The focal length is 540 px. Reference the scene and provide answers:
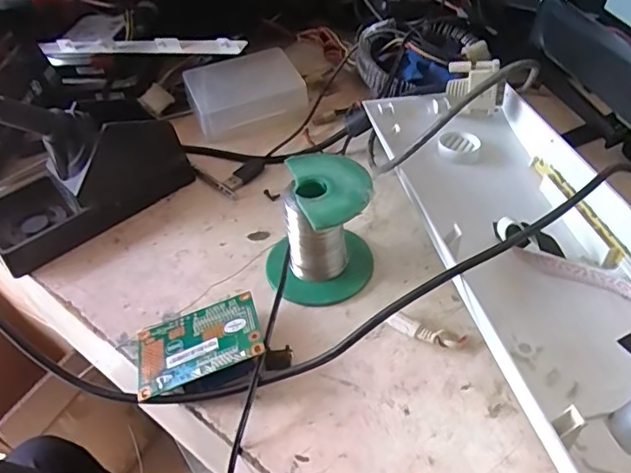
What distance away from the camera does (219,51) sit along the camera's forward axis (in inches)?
18.11

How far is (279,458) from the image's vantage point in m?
0.265

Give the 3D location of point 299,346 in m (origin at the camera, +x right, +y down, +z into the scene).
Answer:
(-0.009, 0.064, 0.311)

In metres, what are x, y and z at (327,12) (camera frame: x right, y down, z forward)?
(0.013, -0.250, 0.602)

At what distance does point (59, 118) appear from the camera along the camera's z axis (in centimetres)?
36.7

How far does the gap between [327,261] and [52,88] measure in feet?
1.166

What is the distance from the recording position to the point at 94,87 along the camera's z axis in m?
0.524

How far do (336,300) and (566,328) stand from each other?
0.423ft

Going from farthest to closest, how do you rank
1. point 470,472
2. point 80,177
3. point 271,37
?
1. point 271,37
2. point 80,177
3. point 470,472

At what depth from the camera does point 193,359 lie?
0.971ft

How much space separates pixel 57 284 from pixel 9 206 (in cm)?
8.9

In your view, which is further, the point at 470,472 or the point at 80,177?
the point at 80,177

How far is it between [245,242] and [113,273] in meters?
0.091

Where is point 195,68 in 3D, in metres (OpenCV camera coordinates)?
(-0.108, -0.151, 0.485)

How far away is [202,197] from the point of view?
41.6 centimetres

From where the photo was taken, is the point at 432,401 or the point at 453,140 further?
the point at 453,140

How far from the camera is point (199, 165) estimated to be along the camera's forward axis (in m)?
0.449

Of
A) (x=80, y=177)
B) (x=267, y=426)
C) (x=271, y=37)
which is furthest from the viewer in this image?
(x=271, y=37)

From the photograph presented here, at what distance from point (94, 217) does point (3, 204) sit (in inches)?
3.13

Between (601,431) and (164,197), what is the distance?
322 millimetres

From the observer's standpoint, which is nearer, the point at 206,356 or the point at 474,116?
the point at 206,356

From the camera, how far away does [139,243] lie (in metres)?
0.383

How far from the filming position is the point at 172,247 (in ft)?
1.235
